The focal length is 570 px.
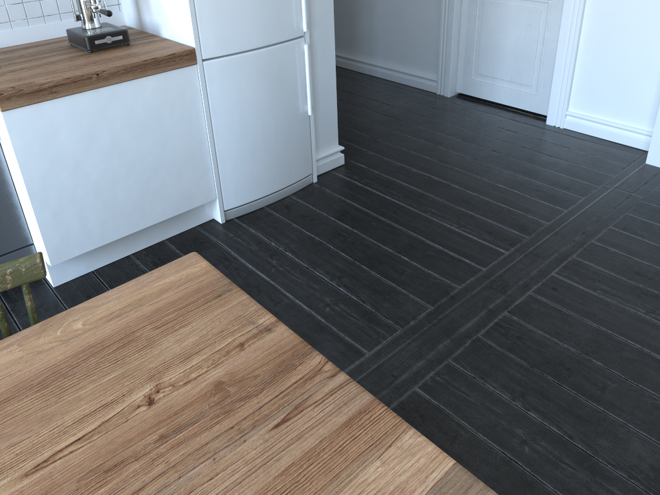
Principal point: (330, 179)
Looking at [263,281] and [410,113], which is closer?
[263,281]

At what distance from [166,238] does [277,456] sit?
1989 mm

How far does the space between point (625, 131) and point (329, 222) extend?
1963 mm

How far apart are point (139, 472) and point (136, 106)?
173 cm

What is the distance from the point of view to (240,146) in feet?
8.90

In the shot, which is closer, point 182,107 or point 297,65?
point 182,107

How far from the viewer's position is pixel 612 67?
3.36m

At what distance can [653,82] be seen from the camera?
10.6ft

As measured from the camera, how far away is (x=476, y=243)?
2.57 m

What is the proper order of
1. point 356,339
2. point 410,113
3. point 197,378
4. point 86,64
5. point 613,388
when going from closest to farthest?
point 197,378, point 613,388, point 356,339, point 86,64, point 410,113

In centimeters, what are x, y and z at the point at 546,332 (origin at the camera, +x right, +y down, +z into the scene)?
(79, 55, 206)

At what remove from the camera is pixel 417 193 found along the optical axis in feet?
9.86

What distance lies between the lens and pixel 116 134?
7.54 ft

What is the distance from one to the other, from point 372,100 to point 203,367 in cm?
347

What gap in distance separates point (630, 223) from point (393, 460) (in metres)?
2.28

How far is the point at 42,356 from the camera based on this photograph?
105cm

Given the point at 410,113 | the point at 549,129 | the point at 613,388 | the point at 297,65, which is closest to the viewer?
the point at 613,388

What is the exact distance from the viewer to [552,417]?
1.73 meters

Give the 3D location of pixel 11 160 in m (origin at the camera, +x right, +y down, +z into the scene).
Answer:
(-1.20, -0.07, 2.13)

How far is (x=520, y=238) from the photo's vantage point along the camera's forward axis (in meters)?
2.60

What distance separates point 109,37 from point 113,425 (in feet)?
6.23

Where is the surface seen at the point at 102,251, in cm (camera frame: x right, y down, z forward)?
(-100, 31, 250)

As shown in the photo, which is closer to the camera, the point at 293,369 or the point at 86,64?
the point at 293,369
